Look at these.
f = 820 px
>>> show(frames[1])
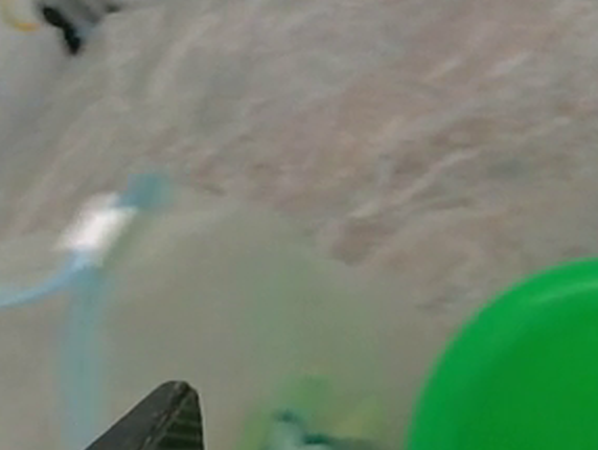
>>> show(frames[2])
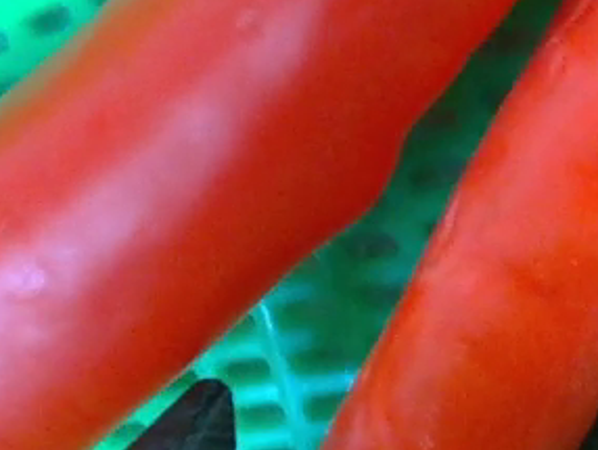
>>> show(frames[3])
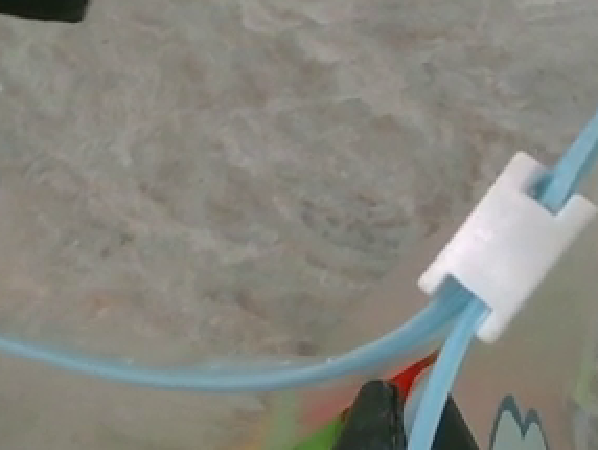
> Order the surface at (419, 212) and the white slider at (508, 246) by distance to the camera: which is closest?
Weighing the surface at (419, 212) against the white slider at (508, 246) for camera distance, the nearer is the white slider at (508, 246).
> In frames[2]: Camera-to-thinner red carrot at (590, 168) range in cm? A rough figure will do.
Seen from the camera, the thinner red carrot at (590, 168) lies at a depth of 7 cm.
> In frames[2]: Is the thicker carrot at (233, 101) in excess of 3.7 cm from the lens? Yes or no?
Yes
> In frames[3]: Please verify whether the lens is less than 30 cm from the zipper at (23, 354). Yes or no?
No
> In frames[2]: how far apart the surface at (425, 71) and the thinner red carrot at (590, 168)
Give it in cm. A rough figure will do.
In the real scene, the surface at (425, 71) and the thinner red carrot at (590, 168) are separated by 2 cm, point to point.
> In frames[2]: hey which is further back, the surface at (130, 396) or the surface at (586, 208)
Between the surface at (130, 396) and the surface at (586, 208), the greater distance from the camera belongs to the surface at (130, 396).
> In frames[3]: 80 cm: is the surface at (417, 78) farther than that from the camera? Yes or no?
No
